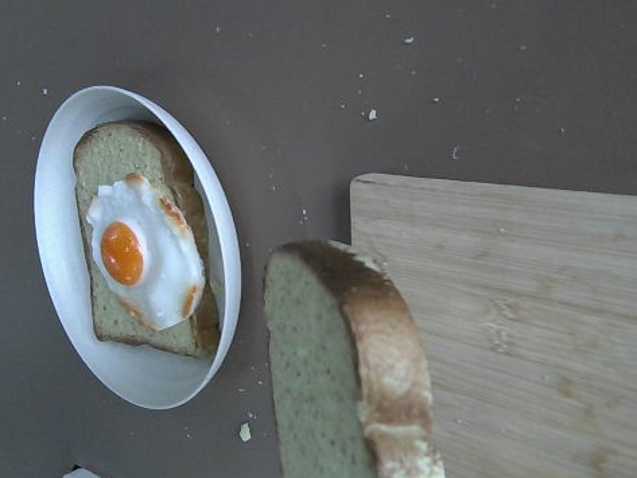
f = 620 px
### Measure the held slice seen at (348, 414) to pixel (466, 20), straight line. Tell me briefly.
Roughly 183 millimetres.

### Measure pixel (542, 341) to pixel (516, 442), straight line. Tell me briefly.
Roughly 42 millimetres.

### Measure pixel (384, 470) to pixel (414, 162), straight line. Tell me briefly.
Roughly 185 millimetres.

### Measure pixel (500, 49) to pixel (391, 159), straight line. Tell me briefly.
Roughly 67 millimetres.

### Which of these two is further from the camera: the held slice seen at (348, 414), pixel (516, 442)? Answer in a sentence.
I think pixel (516, 442).

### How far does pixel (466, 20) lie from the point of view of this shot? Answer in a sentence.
The camera is 242 millimetres from pixel (466, 20).

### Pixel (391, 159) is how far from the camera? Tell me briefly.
277 millimetres.

